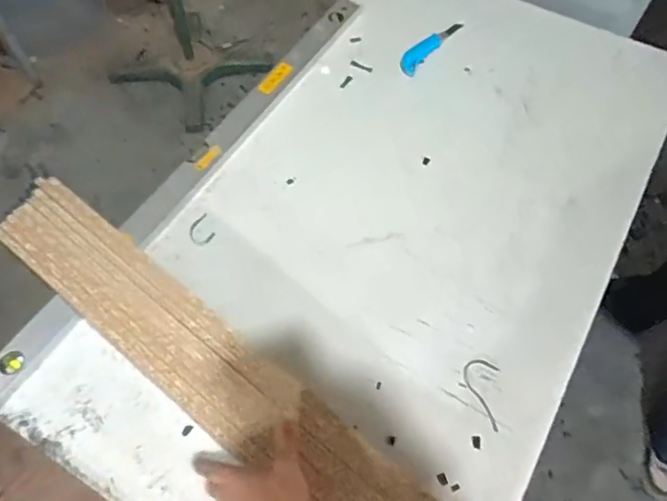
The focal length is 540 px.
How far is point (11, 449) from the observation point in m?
0.67

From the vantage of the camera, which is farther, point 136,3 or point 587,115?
point 136,3

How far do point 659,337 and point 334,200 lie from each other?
1061mm

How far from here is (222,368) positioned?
0.67m

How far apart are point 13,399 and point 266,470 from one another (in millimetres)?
388

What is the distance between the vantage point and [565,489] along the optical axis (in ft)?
4.60

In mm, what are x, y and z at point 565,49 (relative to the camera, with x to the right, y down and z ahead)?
(459, -397, 1083)

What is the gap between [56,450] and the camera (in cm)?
70.6

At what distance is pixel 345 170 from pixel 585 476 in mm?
1067

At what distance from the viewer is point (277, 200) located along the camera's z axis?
929mm

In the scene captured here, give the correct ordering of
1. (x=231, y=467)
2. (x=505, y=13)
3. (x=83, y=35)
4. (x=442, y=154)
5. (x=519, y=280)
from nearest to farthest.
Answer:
(x=231, y=467) → (x=519, y=280) → (x=442, y=154) → (x=505, y=13) → (x=83, y=35)

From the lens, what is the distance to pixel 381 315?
2.770 ft

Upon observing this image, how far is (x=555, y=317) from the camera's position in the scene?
824mm

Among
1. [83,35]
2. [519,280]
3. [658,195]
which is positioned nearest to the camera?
[519,280]

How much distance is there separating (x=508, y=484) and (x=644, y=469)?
953mm

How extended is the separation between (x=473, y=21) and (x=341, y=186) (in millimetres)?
480

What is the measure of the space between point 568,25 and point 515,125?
0.928ft

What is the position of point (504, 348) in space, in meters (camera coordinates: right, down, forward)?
(0.251, 0.145, 0.802)

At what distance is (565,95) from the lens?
104.4 centimetres

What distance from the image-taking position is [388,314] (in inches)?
33.31

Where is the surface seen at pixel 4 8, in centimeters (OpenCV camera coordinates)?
(-114.8, -84.5, 189.8)

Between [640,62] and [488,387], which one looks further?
[640,62]

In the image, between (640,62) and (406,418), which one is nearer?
(406,418)
